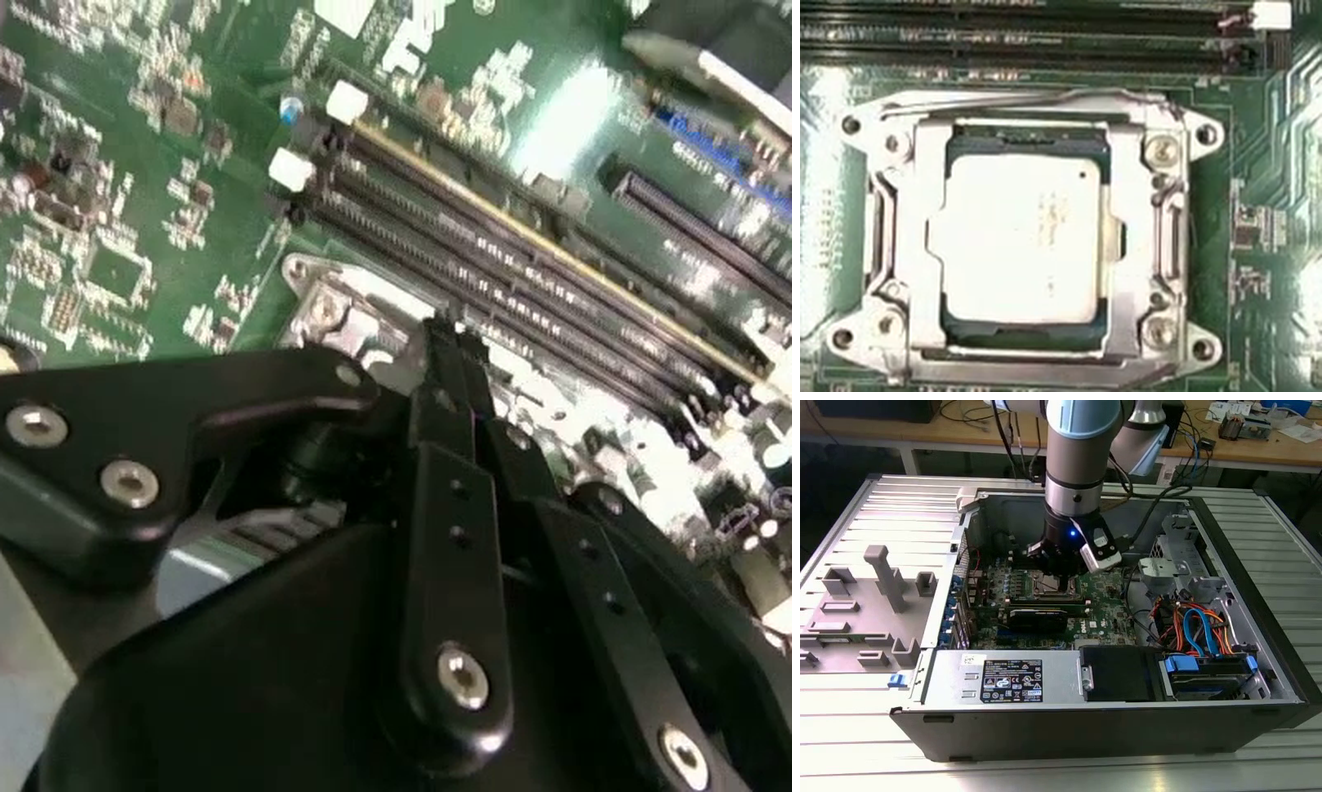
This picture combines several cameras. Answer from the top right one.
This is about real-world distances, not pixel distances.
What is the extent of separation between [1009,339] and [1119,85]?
0.072 metres

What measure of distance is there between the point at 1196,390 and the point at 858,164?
10.7cm

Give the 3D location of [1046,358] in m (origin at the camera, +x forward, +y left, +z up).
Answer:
(0.198, 0.004, -0.041)

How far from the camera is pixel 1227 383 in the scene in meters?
0.206

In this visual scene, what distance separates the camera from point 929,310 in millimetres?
195

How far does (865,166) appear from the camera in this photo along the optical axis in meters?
0.200

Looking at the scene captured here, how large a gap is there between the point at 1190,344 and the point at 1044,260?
44 mm

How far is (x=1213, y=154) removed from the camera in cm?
20.4

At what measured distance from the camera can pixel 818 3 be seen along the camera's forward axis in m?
0.196

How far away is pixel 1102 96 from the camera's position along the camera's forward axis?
200 mm

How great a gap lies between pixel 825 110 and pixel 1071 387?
9.7cm

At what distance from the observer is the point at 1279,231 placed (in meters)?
0.205

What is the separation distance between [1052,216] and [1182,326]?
0.044 m

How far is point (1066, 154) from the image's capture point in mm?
197

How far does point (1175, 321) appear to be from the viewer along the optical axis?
0.199 metres

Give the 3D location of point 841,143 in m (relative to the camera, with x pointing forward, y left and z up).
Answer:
(0.200, 0.059, 0.014)

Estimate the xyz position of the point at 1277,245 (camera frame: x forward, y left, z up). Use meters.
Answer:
(0.205, -0.057, -0.013)

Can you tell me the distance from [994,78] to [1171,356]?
0.085 metres
